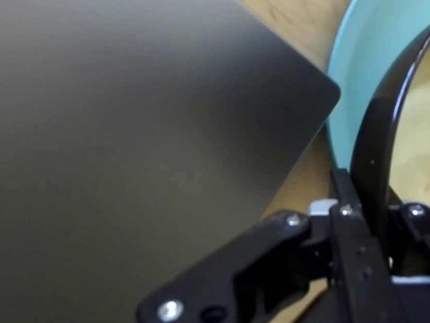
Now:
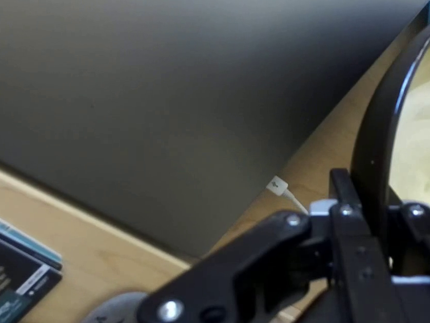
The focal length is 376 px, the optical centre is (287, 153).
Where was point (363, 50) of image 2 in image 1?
[270, 174]
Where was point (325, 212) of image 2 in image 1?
on the gripper
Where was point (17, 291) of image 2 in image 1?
out of view
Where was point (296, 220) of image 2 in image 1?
on the gripper
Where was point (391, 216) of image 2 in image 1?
on the gripper
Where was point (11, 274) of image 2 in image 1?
out of view
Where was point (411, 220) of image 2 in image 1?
on the gripper
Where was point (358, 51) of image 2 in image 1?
[266, 175]
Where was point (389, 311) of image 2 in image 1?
on the gripper
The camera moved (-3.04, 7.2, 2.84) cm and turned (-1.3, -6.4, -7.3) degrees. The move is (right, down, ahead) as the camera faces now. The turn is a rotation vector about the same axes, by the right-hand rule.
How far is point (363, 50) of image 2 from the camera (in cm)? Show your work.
In image 1: (270, 174)
Lens distortion: small
Without the rotation = (270, 174) rotated by (1.3, 6.4, 7.3) degrees = (310, 166)
Parallax in y = 166 − 50 = 116 px
Pixels from centre = 166 − 153 = 13 px
Depth = (focal length × move down − pixels from centre × move ahead) ÷ parallax = (376 × 7.2 − 13 × 2.84) ÷ 116 = (2707.2 − 36.92) ÷ 116 = 2670.28 ÷ 116 = 23.0 cm
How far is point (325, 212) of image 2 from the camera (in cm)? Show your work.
In image 1: it moves with the camera, so can't triangulate
Depth ≈ 13.0 cm
